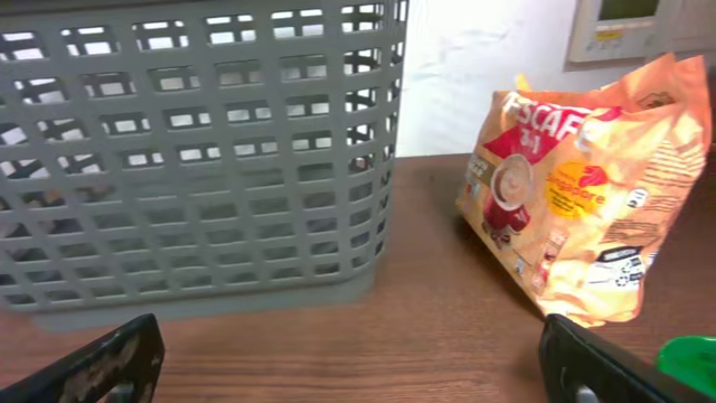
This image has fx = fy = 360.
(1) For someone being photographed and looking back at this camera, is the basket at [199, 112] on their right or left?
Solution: right
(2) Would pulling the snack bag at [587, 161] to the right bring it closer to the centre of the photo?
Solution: no
